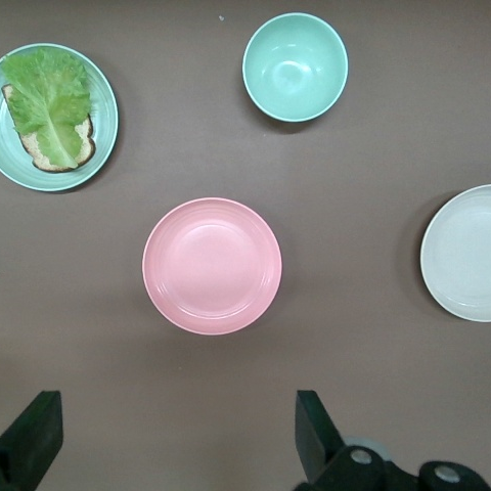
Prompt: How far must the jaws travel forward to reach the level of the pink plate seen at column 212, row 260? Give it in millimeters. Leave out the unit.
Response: 423

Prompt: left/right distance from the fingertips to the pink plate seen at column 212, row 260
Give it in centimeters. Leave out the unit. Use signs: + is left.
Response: -2.1

